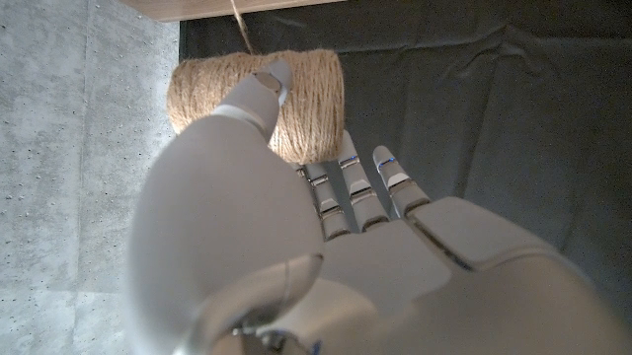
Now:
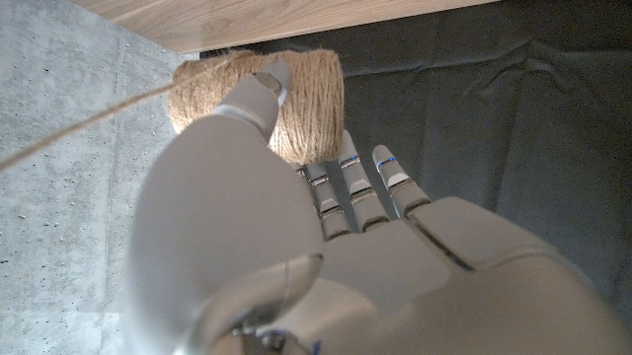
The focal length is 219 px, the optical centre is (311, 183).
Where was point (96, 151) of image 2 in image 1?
[64, 121]
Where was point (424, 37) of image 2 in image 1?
[408, 17]
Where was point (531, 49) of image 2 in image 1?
[506, 34]
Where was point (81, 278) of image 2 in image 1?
[51, 256]
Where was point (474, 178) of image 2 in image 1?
[448, 157]
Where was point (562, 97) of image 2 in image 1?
[530, 80]
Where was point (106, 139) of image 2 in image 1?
[75, 109]
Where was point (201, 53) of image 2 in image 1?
[182, 22]
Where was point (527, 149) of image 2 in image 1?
[497, 129]
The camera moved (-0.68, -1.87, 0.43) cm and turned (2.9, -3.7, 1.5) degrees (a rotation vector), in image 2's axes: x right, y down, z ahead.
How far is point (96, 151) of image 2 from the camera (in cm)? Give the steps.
Same point in image 1: (64, 121)
Lens distortion: small
Corrected for the turn = (64, 121) rotated by (-2.9, 3.7, -1.5) degrees = (95, 142)
Disparity in y = 142 - 151 = -9 px, too small to triangulate
Depth by eye: about 59.6 cm
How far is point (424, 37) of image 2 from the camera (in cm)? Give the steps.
Same point in image 1: (408, 17)
Lens distortion: small, but non-square pixels can throw off triangulation
Depth by eye: about 34.0 cm
